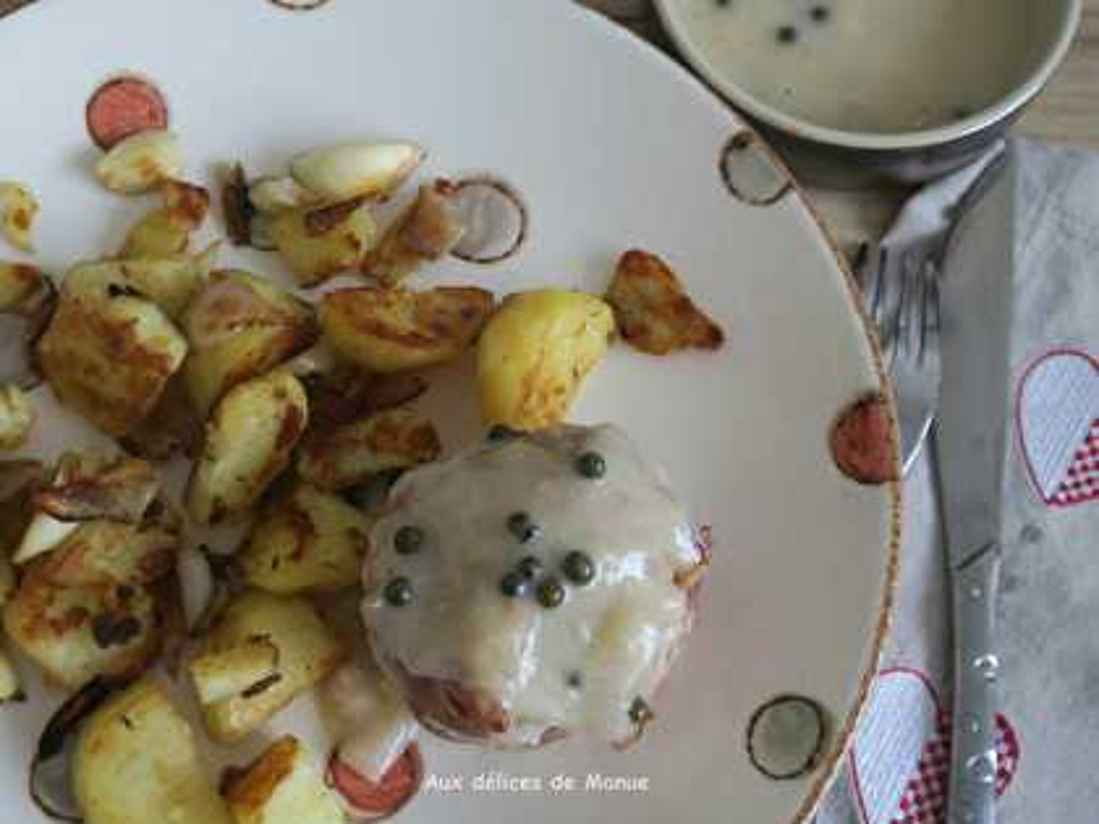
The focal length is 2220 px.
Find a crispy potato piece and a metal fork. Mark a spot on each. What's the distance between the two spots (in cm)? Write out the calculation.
Crispy potato piece: pixel (404, 325), depth ≈ 47.7 cm
Metal fork: pixel (909, 338), depth ≈ 52.4 cm
Offset across the image ≈ 11.8 cm
Depth offset = 52.4 - 47.7 = 4.7 cm
Straight-line distance = sqrt(offset across the image^2 + depth offset^2) = sqrt(11.8^2 + 4.7^2) = 12.7 cm
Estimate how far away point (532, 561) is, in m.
0.44
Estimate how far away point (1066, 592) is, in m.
0.52
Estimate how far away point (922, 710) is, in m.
0.51
